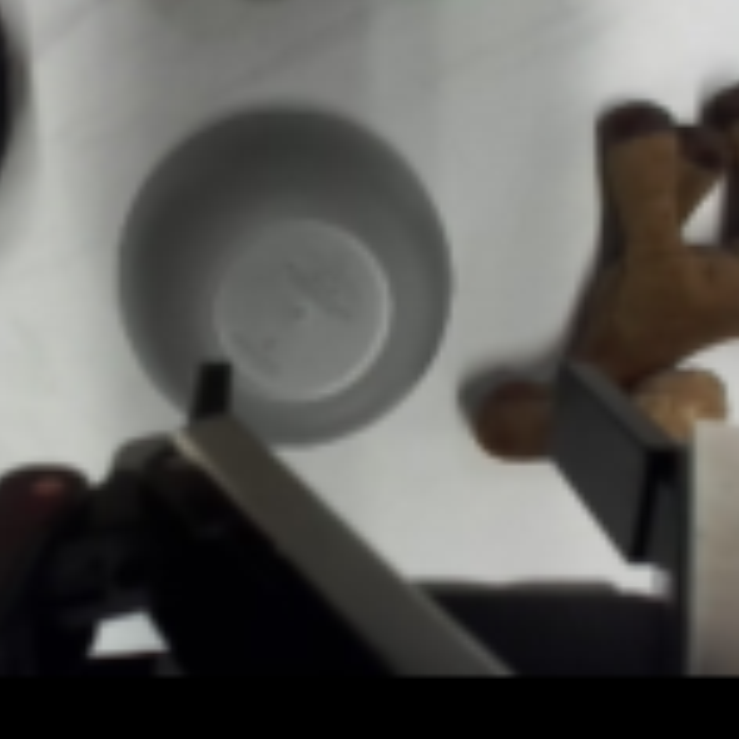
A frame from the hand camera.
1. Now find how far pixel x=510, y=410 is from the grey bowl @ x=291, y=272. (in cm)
The distance separating the grey bowl @ x=291, y=272 and pixel x=510, y=410 is roughly 14.2cm.
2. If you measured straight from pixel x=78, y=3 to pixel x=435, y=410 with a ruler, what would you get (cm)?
Straight-line distance, pixel x=78, y=3 to pixel x=435, y=410: 28.6cm.
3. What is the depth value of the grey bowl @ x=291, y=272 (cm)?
The camera's distance to the grey bowl @ x=291, y=272 comes out to 33.6cm.
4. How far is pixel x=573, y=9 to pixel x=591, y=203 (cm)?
Pixel x=573, y=9 and pixel x=591, y=203 sit about 10.0cm from each other.
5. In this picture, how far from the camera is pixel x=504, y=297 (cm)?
Seen from the camera, pixel x=504, y=297 lies at a depth of 42.9cm.
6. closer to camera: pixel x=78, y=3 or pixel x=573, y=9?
Of pixel x=573, y=9 and pixel x=78, y=3, the one nearer the lens is pixel x=78, y=3.
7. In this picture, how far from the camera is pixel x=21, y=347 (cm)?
From the viewpoint of this photo, pixel x=21, y=347 is 38.0cm away.
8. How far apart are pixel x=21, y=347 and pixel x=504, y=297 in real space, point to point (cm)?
The estimated distance from pixel x=504, y=297 to pixel x=21, y=347 is 26.2cm.
